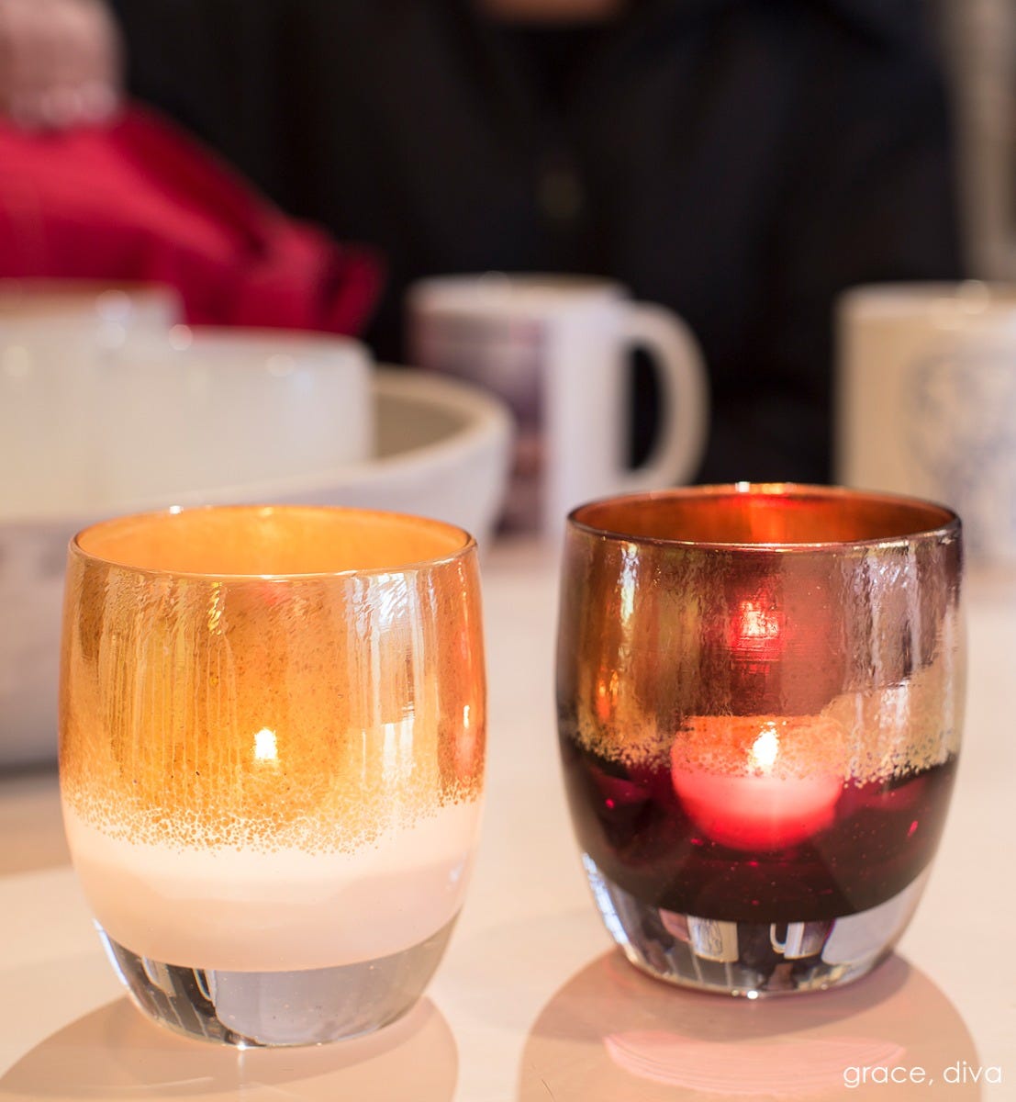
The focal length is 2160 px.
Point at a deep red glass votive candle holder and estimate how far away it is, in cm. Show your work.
Pixel: (761, 726)
Edges: (747, 995), (769, 489)
Span in the image = √((769 - 747)² + (995 - 489)²) = 506 px
True span ≈ 8.9 cm
Depth = focal length × true span / span in the image = 2160 × 8.9 / 506 = 38.0 cm
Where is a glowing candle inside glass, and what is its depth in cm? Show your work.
Pixel: (757, 777)
Edges: (671, 777), (841, 779)
Span in the image = √((841 - 671)² + (779 - 777)²) = 170 px
True span ≈ 2.9 cm
Depth = focal length × true span / span in the image = 2160 × 2.9 / 170 = 36.8 cm
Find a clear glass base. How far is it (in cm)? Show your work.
Pixel: (278, 995)
Edges: (132, 998), (423, 988)
Span in the image = √((423 - 132)² + (998 - 988)²) = 291 px
True span ≈ 5.0 cm
Depth = focal length × true span / span in the image = 2160 × 5.0 / 291 = 37.1 cm
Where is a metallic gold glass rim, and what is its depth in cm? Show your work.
Pixel: (274, 511)
Edges: (72, 538), (473, 538)
Span in the image = 473 - 72 = 401 px
True span ≈ 7.2 cm
Depth = focal length × true span / span in the image = 2160 × 7.2 / 401 = 38.8 cm
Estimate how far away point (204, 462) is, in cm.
61.2
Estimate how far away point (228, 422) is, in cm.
60.8
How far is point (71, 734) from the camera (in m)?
0.371
